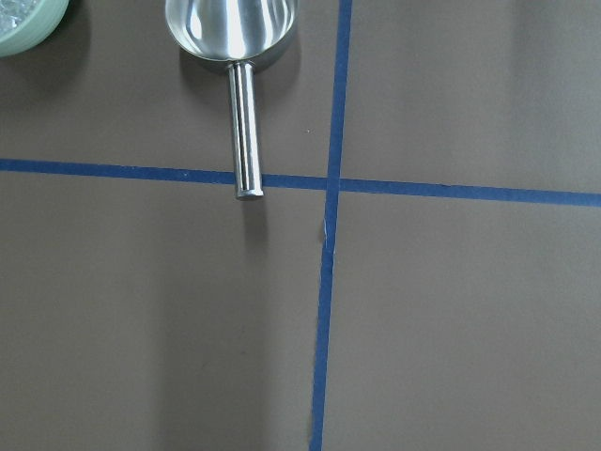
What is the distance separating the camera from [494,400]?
0.336 m

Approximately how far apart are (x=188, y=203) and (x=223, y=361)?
128mm

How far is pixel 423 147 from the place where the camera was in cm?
34.0

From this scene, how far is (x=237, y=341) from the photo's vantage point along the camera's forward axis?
34.4 cm

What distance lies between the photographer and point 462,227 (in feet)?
1.110

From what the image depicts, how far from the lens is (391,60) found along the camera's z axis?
0.342 metres

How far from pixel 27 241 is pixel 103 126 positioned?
112mm

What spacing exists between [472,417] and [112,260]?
1.014 feet

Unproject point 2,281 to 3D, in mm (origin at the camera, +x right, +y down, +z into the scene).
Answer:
(-243, 46, 351)

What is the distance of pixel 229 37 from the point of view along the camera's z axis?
321 millimetres

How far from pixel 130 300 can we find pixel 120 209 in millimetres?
73

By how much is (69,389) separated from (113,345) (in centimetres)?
5.1

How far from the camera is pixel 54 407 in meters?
0.348

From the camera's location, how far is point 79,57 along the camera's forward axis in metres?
0.351

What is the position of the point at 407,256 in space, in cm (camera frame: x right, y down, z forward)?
(8.2, 2.5, 33.9)

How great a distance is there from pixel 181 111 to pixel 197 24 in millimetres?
66

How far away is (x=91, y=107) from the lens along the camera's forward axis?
0.350 meters

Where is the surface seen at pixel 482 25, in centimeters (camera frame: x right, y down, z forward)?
(14.1, -15.5, 33.9)
